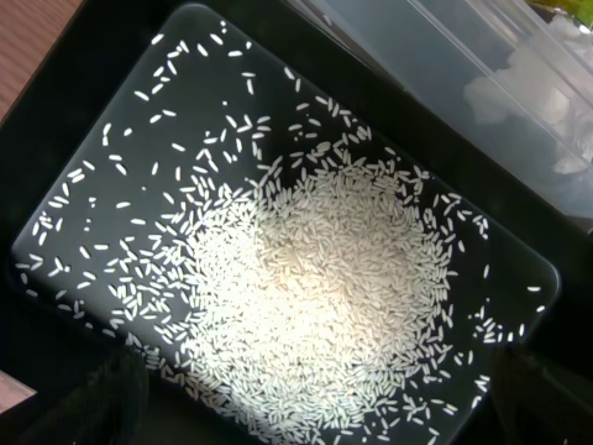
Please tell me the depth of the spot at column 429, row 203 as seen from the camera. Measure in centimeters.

20.4 cm.

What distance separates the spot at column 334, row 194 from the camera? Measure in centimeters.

20.1 cm.

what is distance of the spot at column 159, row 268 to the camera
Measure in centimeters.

20.3 cm.

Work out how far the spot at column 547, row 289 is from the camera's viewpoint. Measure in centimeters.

21.0 cm.

